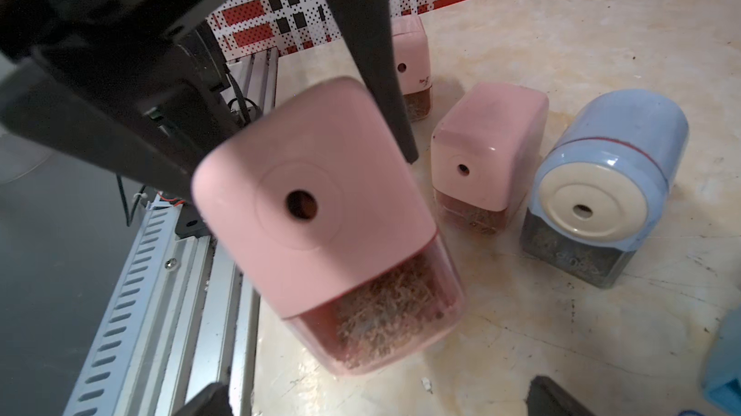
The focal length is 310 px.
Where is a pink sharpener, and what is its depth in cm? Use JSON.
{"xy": [306, 195], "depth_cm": 7.9}
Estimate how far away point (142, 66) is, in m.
0.10
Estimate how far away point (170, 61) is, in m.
0.11
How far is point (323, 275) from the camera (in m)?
0.09
